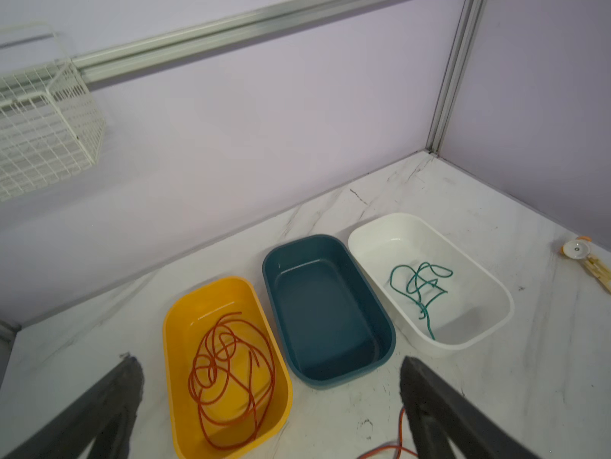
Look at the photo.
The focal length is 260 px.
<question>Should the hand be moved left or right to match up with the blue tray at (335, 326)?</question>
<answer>right</answer>
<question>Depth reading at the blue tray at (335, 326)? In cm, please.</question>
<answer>45.2</answer>
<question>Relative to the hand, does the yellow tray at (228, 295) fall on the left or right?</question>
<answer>left</answer>
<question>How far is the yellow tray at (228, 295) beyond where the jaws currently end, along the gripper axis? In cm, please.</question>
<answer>32.9</answer>
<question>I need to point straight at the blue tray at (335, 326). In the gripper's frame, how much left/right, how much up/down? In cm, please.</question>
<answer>11.1 right; 26.1 down</answer>
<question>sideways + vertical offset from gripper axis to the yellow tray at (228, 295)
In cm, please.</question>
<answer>8.3 left; 24.8 down</answer>
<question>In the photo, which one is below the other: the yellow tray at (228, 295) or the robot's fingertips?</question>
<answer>the robot's fingertips</answer>
